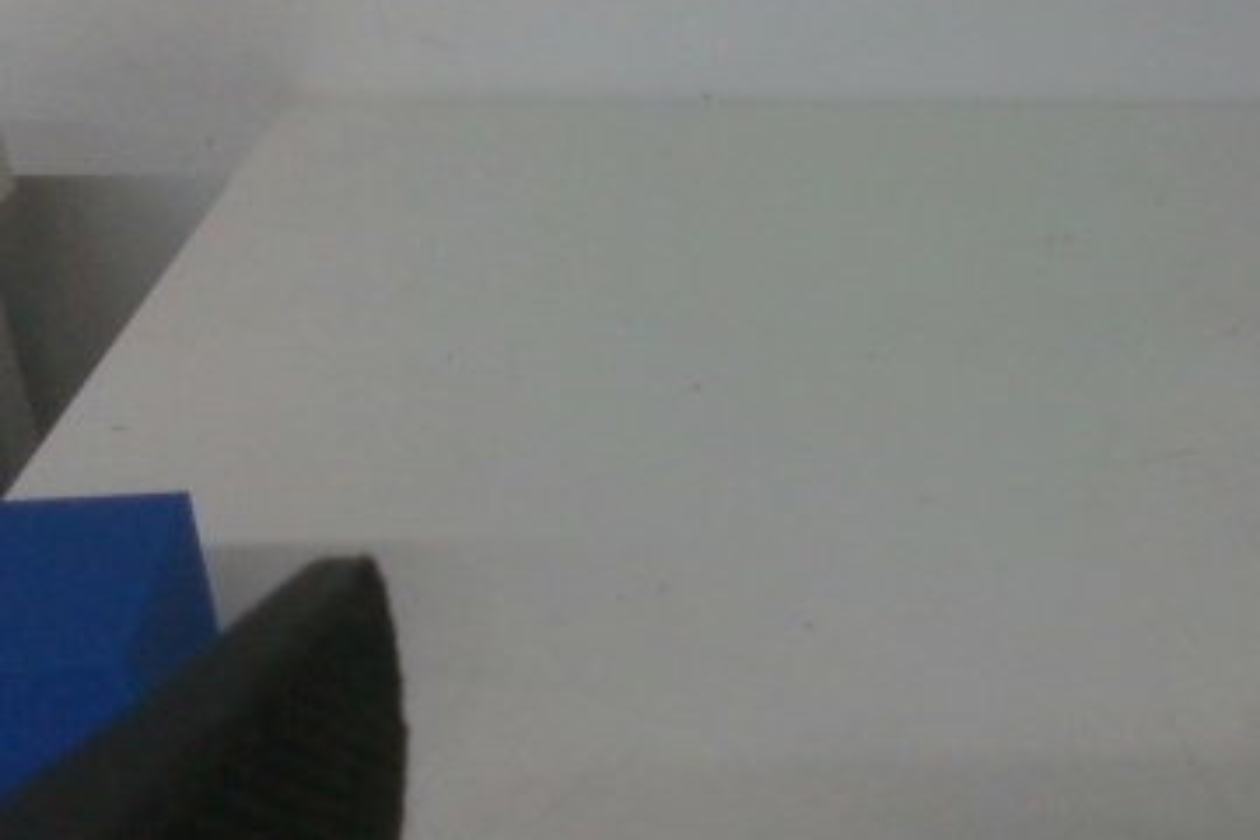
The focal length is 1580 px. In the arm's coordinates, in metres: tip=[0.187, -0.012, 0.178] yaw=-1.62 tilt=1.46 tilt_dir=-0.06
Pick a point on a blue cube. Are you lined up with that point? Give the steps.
Blue cube: at (22, 663)
Spot straight below the gripper: below the picture
Offset right in the picture ≈ -0.149 m
Offset up in the picture ≈ 0.134 m
Picture right, in the arm's axes = (cos(yaw), sin(yaw)) = (cos(-1.62), sin(-1.62)) = (-0.049, -0.999)
Picture up, in the arm's axes = (-sin(yaw), cos(yaw)) = (0.999, -0.049)
Move = offset right × picture right + offset up × picture up = -0.149 × (-0.049, -0.999) + 0.134 × (0.999, -0.049) = (0.141, 0.142) m
Goal = tip + move = (0.187, -0.012) + (0.141, 0.142) = (0.328, 0.130) m
Length of the move = √(0.141² + 0.142²) = 0.200 m
Lined up (within 0.02 m)? 0.200 ≥ 0.02, so no
